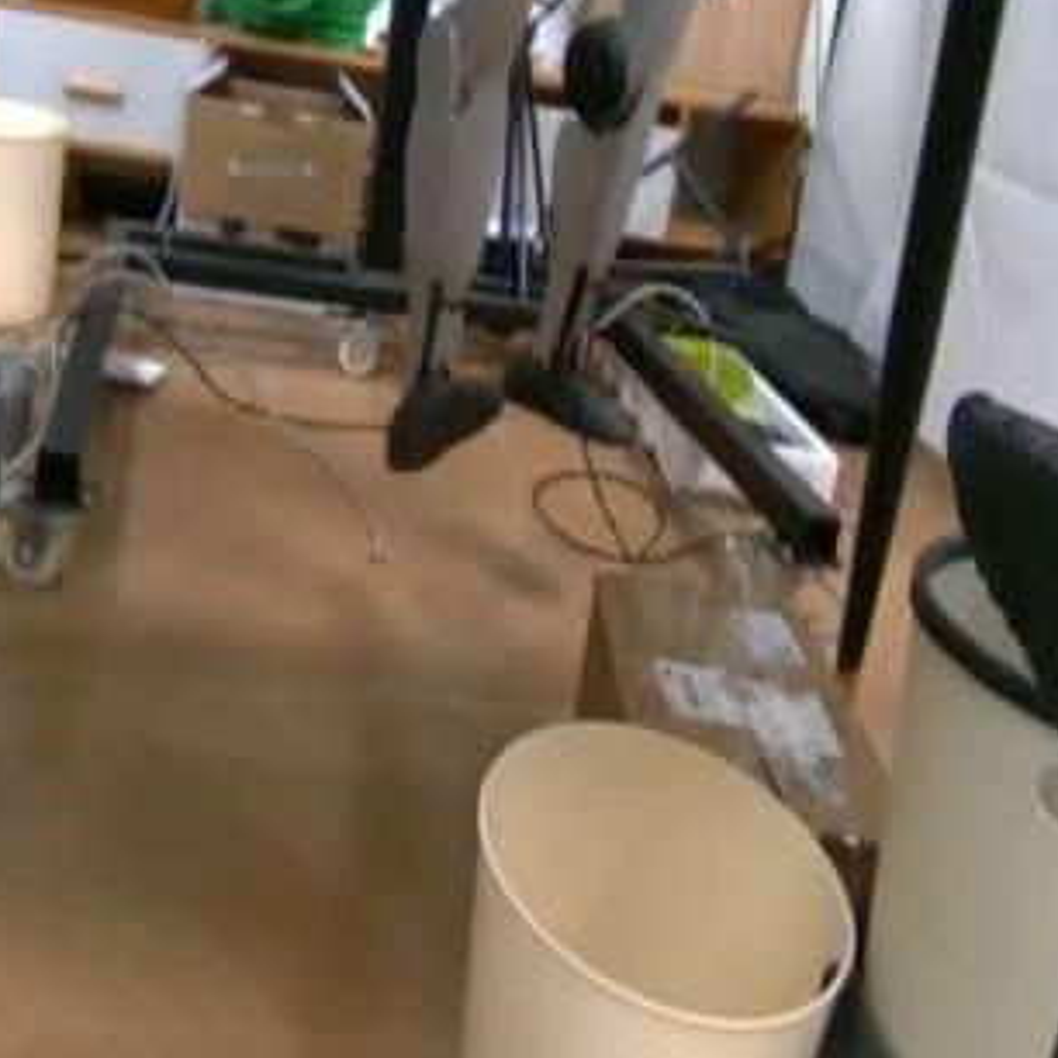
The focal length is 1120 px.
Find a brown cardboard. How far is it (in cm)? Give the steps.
Position in the image: (278, 157)
Edge pixels: (186, 145), (367, 169)
Size in pixels = √((367 − 186)² + (169 − 145)²) = 183 px
Actual size ≈ 35.1 cm
Distance = focal length × actual size ÷ size in pixels = 1120 × 35.1 ÷ 183 = 214.8 cm
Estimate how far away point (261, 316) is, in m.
2.194
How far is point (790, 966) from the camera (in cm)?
70.6
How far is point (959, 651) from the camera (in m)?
0.546
